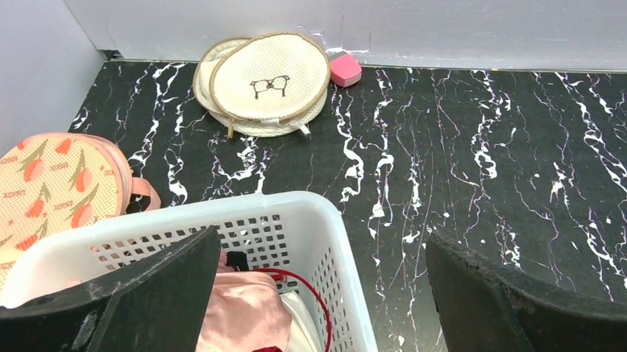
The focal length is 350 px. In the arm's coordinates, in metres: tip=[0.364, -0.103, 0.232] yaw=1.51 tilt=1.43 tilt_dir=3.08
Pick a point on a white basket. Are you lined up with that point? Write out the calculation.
White basket: pixel (284, 227)
Spot straight below the gripper: (321, 329)
Offset right in the picture ≈ -0.034 m
Offset up in the picture ≈ 0.079 m
Picture right, in the arm's axes = (cos(yaw), sin(yaw)) = (cos(1.51), sin(1.51)) = (0.061, 0.998)
Picture up, in the arm's axes = (-sin(yaw), cos(yaw)) = (-0.998, 0.061)
Move = offset right × picture right + offset up × picture up = -0.034 × (0.061, 0.998) + 0.079 × (-0.998, 0.061) = (-0.081, -0.029) m
Goal = tip + move = (0.364, -0.103) + (-0.081, -0.029) = (0.283, -0.132) m
Length of the move = √((-0.081)² + (-0.029)²) = 0.086 m
Lined up (within 0.02 m)? 0.086 ≥ 0.02, so no
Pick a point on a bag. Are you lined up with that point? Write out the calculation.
Bag: pixel (261, 76)
Spot straight below the gripper: (321, 329)
Offset right in the picture ≈ -0.089 m
Offset up in the picture ≈ 0.338 m
Picture right, in the arm's axes = (cos(yaw), sin(yaw)) = (cos(1.51), sin(1.51)) = (0.061, 0.998)
Picture up, in the arm's axes = (-sin(yaw), cos(yaw)) = (-0.998, 0.061)
Move = offset right × picture right + offset up × picture up = -0.089 × (0.061, 0.998) + 0.338 × (-0.998, 0.061) = (-0.343, -0.068) m
Goal = tip + move = (0.364, -0.103) + (-0.343, -0.068) = (0.021, -0.171) m
Length of the move = √((-0.343)² + (-0.068)²) = 0.350 m
Lined up (within 0.02 m)? 0.350 ≥ 0.02, so no
